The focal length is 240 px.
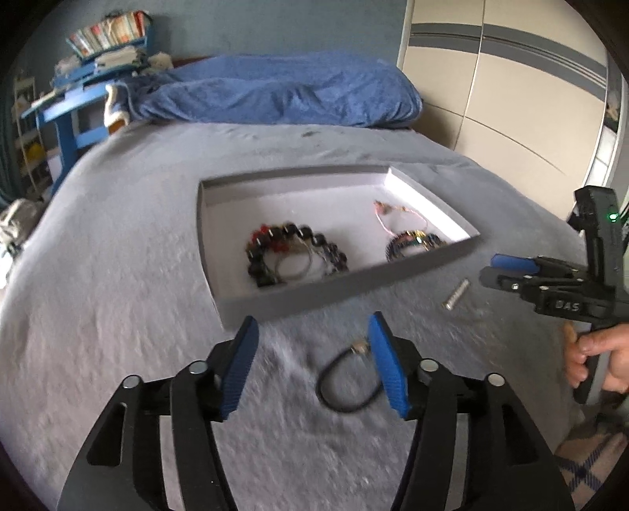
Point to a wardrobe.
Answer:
(511, 98)

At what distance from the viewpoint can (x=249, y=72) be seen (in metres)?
0.830

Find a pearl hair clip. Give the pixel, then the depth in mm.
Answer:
(456,293), 213 mm

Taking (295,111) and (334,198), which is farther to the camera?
(295,111)

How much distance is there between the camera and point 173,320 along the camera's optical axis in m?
0.158

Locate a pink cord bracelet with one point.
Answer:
(388, 214)

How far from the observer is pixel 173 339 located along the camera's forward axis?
14.6cm

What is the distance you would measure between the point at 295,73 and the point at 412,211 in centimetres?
97.7

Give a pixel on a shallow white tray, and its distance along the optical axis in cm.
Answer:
(220, 232), 24.0 cm

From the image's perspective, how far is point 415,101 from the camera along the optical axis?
871mm

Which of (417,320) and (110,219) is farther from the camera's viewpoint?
(110,219)

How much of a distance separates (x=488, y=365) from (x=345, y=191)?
286 millimetres

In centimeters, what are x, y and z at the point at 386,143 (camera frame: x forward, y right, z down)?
(69.1, 22.9, -37.4)

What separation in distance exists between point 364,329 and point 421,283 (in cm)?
8.4

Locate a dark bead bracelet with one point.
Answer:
(298, 251)

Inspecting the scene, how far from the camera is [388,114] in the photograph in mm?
867

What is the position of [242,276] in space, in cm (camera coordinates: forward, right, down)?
(19.9, -6.1, 1.4)

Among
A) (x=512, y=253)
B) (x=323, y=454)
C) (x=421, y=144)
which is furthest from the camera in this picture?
(x=421, y=144)

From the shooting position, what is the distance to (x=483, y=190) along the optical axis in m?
0.493

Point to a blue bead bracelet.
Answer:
(413, 242)

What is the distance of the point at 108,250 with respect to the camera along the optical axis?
0.196 meters

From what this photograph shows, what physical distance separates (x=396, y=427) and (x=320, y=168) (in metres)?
0.307

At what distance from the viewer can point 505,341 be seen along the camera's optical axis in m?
0.168
